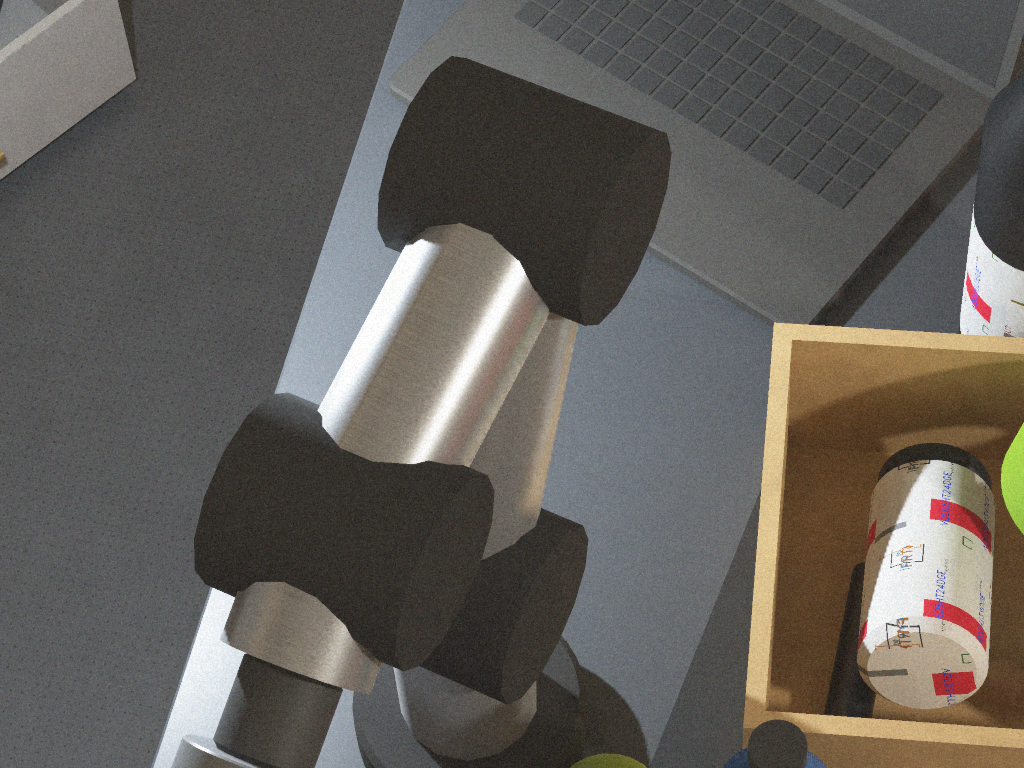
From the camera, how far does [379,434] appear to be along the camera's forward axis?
1.536 m

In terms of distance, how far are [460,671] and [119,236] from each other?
1.396m

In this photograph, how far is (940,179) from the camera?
205.2 cm

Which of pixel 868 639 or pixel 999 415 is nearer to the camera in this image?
pixel 868 639

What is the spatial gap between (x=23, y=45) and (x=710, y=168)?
41.28 inches

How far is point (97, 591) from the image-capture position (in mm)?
2807

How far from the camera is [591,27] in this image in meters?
2.126

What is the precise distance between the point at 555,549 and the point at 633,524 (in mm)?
266

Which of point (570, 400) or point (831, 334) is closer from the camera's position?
point (831, 334)

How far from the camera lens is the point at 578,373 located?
199.7 centimetres

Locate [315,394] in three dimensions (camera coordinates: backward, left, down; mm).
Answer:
(-1998, 121, 6)

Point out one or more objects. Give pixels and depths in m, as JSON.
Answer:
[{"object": "jar", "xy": [928, 578], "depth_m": 1.781}]

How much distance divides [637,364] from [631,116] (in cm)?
18.3

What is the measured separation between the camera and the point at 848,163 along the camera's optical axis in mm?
2058

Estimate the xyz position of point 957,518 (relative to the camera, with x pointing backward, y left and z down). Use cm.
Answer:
(-182.2, -25.0, 7.6)

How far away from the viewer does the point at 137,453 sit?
288.1 centimetres

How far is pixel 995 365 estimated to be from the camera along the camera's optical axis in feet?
6.098

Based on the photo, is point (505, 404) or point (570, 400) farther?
point (570, 400)
